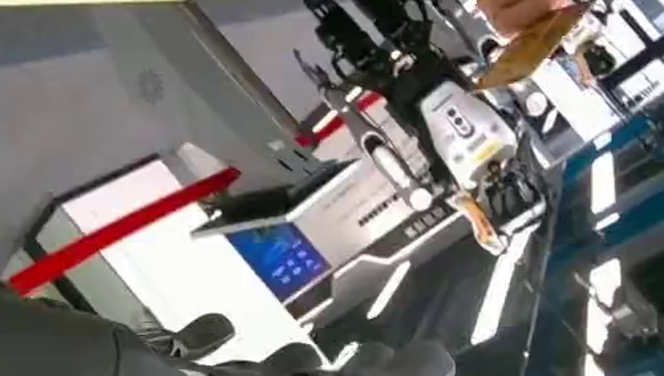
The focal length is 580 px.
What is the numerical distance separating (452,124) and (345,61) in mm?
515

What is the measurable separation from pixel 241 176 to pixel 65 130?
1621 millimetres

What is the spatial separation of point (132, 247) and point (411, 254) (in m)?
4.814

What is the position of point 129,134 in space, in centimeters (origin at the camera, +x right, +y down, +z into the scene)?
(-125.7, -32.8, 350.6)

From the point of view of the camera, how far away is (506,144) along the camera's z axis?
2.209m

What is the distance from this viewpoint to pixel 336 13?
2.341m

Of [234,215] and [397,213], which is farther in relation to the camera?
[397,213]

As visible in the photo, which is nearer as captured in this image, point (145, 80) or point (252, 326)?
point (145, 80)

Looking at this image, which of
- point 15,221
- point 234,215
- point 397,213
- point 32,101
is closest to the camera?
point 234,215

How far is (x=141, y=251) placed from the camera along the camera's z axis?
346.2 centimetres

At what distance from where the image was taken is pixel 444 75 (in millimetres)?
2257

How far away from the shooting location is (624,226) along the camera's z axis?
4124 mm

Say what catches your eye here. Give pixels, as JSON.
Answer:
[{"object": "card", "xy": [530, 45]}]

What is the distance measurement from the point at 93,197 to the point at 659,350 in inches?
131.87

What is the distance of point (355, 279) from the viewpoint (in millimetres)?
7924

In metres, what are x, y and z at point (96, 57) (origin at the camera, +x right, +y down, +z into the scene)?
(-0.992, -0.547, 2.375)

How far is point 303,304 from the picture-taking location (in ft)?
26.104

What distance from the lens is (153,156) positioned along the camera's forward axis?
4263 millimetres
